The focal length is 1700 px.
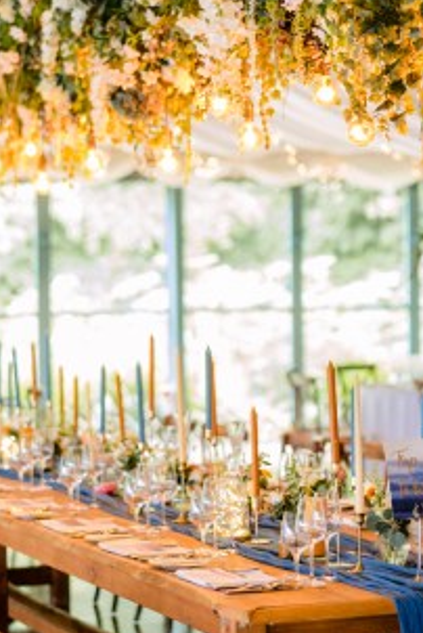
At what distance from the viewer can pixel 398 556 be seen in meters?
4.80

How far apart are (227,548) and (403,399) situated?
6.95 meters

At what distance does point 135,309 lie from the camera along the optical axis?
46.0 feet

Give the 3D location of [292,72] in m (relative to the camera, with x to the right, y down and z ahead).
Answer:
(0.29, -0.88, 6.13)

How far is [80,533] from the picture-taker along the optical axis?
219 inches

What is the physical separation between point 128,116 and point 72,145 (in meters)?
0.77

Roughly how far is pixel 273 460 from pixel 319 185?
27.7ft

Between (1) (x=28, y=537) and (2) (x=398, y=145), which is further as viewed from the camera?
(2) (x=398, y=145)

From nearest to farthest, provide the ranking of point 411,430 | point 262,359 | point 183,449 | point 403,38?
point 403,38
point 183,449
point 411,430
point 262,359

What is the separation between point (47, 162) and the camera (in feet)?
26.8

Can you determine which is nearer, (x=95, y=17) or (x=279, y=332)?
(x=95, y=17)

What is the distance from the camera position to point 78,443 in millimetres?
7145

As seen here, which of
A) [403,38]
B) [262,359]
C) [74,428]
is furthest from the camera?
[262,359]

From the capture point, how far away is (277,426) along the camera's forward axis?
555 inches

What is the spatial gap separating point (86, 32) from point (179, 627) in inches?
123

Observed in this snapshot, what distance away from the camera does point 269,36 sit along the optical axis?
5835 millimetres

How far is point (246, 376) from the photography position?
14.4 m

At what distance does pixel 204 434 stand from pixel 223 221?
822 centimetres

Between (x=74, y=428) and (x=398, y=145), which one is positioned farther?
(x=398, y=145)

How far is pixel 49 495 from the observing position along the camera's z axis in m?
6.61

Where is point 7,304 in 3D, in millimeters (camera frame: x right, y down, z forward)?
(-1617, -91, 13561)

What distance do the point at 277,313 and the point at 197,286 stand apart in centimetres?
76

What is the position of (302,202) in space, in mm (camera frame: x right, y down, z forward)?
(777, -974, 14521)
